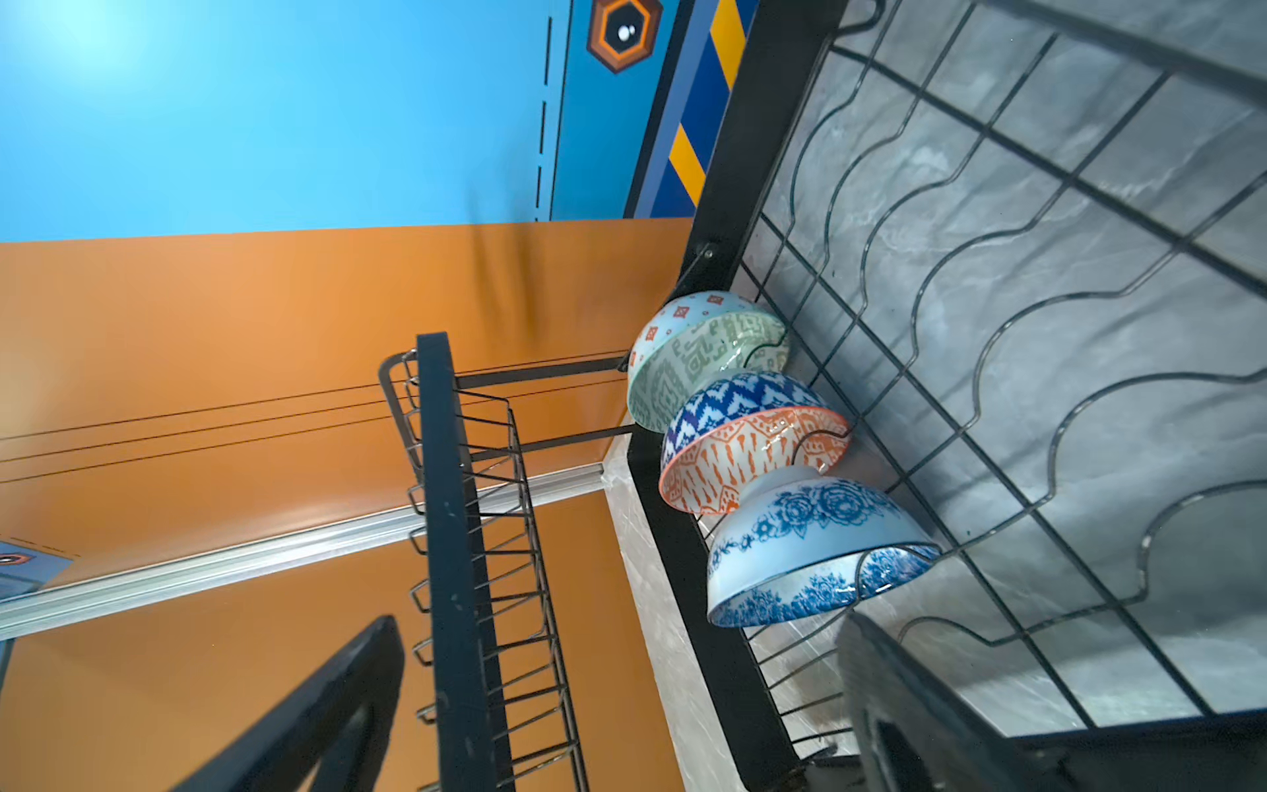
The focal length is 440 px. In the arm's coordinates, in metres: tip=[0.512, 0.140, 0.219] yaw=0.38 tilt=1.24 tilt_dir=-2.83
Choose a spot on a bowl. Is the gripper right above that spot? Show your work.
Bowl: pixel (736, 441)
Where the gripper would land: (1147, 461)
Error right in the image ≈ -0.150 m
Error up in the image ≈ -0.062 m (as if seen from straight overhead; perspective puts the point's pixel above the landing spot)
Image right, in the arm's axes = (cos(yaw), sin(yaw)) = (cos(0.38), sin(0.38)) = (0.929, 0.371)
Image up, in the arm's axes = (-sin(yaw), cos(yaw)) = (-0.371, 0.929)
Move = error right · image right + error up · image up = -0.150 · (0.929, 0.371) + (-0.062) · (-0.371, 0.929) = (-0.116, -0.113) m
Goal = tip + move = (0.512, 0.140) + (-0.116, -0.113) = (0.396, 0.027) m
Distance to move = √((-0.116)² + (-0.113)²) = 0.162 m
Lined up (within 0.02 m)? 0.162 ≥ 0.02, so no
